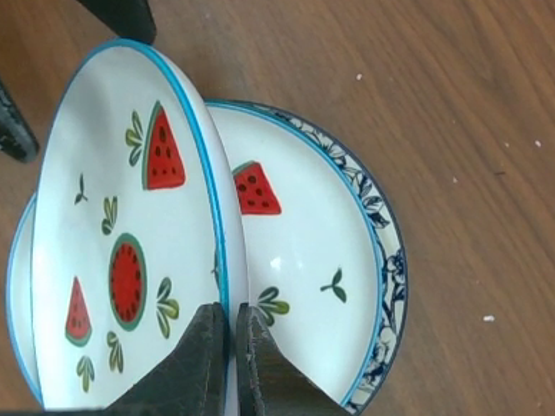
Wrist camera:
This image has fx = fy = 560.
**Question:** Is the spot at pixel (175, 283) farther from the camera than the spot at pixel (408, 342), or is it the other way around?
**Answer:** the spot at pixel (408, 342)

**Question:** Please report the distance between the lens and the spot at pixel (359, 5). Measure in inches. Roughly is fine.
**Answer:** around 15 inches

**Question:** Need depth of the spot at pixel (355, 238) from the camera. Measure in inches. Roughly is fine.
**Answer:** around 12 inches

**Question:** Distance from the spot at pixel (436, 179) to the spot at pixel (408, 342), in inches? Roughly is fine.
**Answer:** around 4 inches

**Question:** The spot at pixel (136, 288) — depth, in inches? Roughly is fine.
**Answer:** around 8 inches

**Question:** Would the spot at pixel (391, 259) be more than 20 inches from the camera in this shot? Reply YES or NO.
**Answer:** NO

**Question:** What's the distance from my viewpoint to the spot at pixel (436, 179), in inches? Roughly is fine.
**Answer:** around 14 inches

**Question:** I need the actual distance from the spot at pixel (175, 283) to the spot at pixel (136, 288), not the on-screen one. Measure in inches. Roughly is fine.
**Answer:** around 1 inch

